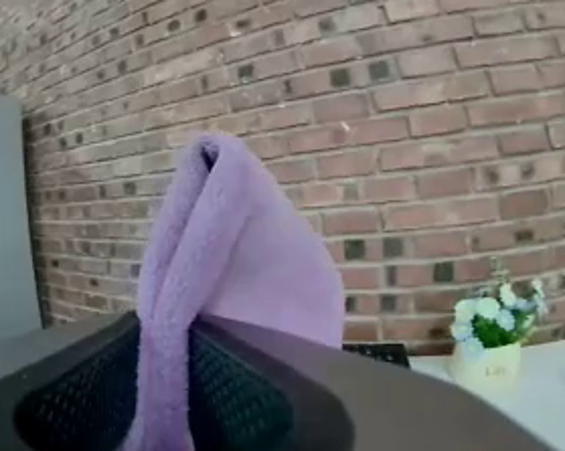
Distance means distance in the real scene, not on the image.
point-to-point distance the point at <37, 77>–the point at <118, 185>: 54.6 centimeters.
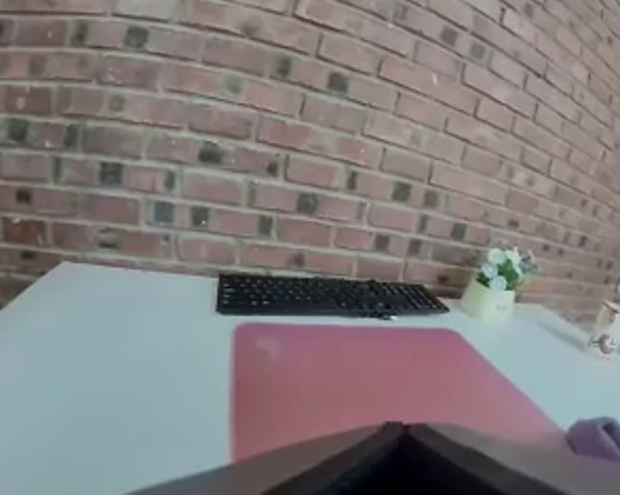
point-to-point distance the point at <555, 348>–the point at <338, 466>: 68.1 centimeters.
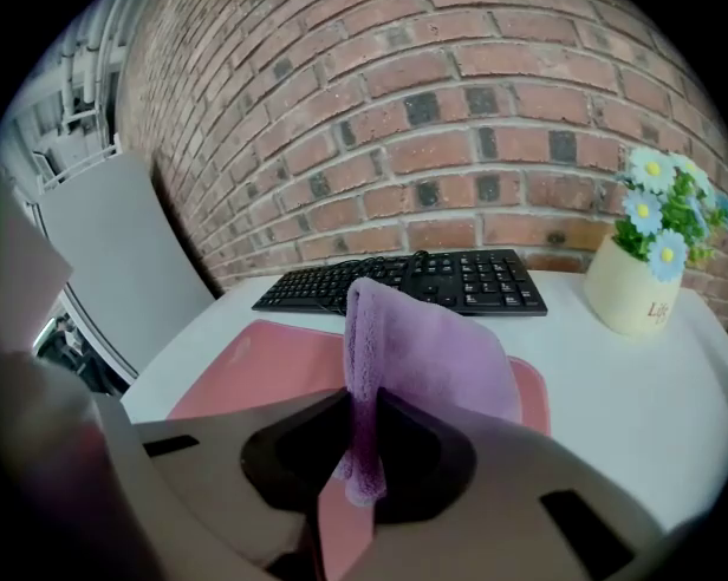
point-to-point distance the point at <353, 260>–the point at <344, 209>: 9.2 centimeters.
